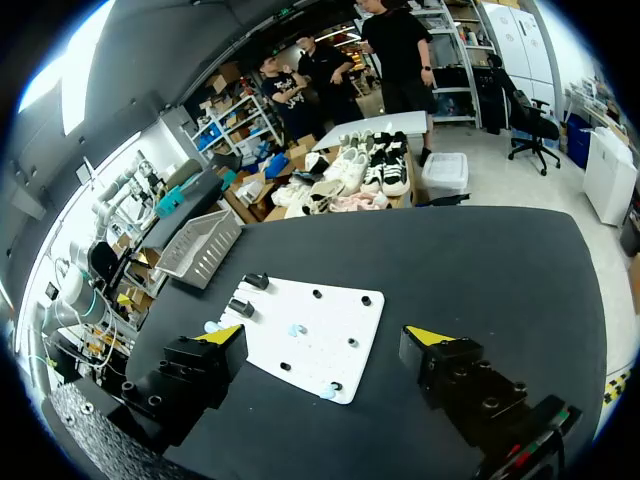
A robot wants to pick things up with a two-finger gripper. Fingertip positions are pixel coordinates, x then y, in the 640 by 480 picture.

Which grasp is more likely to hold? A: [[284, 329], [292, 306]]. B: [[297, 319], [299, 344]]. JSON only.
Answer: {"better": "B", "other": "misses"}

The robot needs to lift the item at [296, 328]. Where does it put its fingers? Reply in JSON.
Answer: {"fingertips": [[297, 344], [300, 321]]}

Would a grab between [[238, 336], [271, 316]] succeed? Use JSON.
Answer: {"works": false, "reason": "misses"}

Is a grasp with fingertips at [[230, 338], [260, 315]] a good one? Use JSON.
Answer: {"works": false, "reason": "slips"}

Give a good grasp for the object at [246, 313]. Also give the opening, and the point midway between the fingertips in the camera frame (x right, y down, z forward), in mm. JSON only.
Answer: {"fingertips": [[229, 321], [259, 300]], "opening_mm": 75, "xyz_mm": [-147, 111, 355]}

